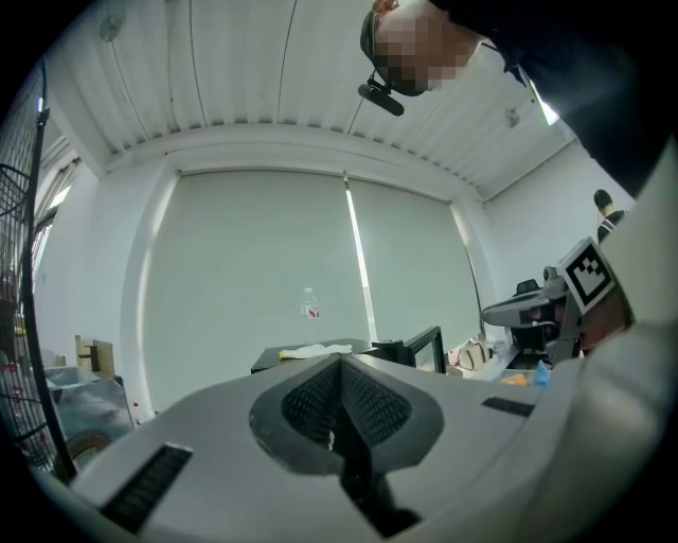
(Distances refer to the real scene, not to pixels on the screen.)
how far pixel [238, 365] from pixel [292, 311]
55.4 cm
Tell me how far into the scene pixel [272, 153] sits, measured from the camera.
136.6 cm
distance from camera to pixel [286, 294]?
116.2 cm
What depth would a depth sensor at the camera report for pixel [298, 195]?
144.7 cm
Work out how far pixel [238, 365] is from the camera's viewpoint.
91.8 cm
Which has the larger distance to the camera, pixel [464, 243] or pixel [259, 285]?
pixel [464, 243]
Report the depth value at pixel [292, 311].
114.1 cm
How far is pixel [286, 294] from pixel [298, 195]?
95.7 cm
